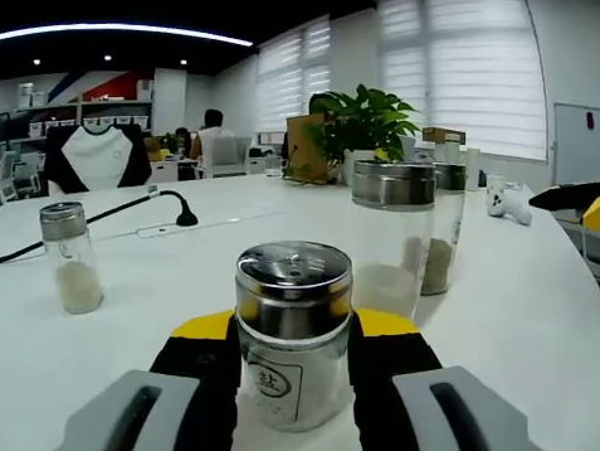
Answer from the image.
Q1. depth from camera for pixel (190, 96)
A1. 4.567 m.

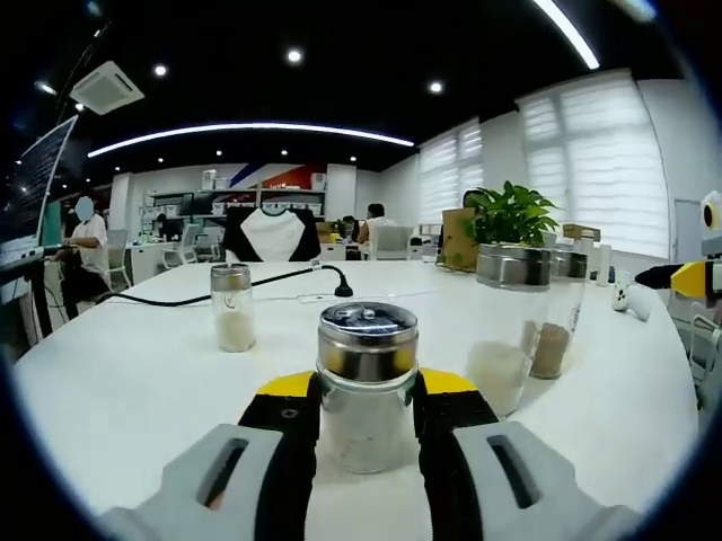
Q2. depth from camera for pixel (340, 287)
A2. 0.450 m.

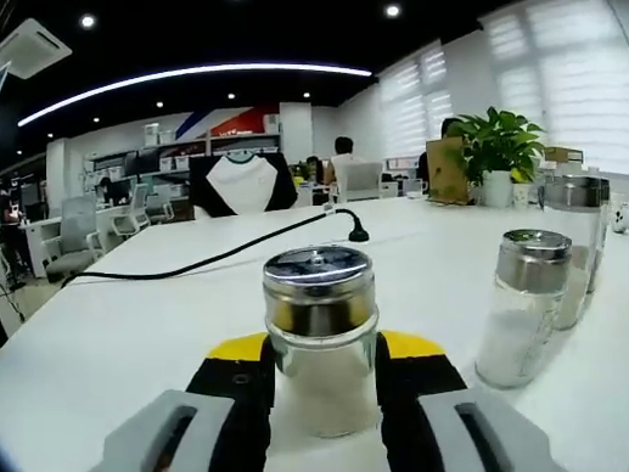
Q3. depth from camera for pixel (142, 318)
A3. 0.211 m.

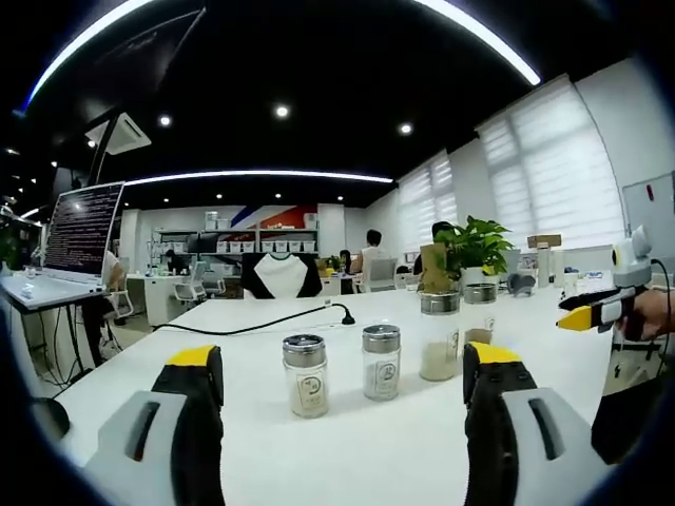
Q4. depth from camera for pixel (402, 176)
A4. 4.296 m.

